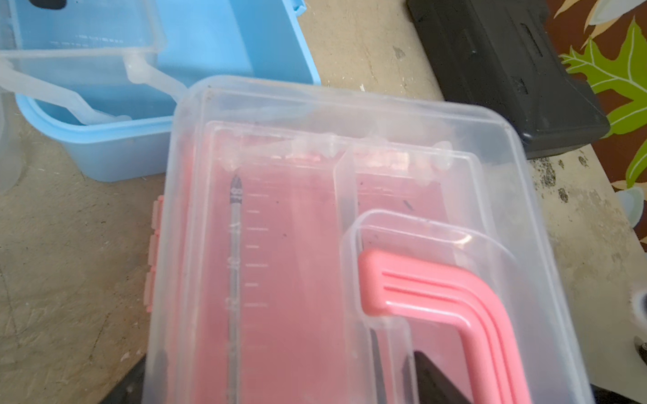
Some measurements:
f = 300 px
Between the spot at x=192, y=64 and the spot at x=8, y=321, the nearer to the camera turns out to be the spot at x=8, y=321.
The depth of the spot at x=630, y=22 is 21.4 inches.
The distance between the lens and the spot at x=55, y=172 is 6.7 inches.
The estimated depth of the spot at x=481, y=403 from the camera is 4.0 inches.
As the crow flies, the spot at x=481, y=403 to the spot at x=44, y=9 is 8.9 inches.
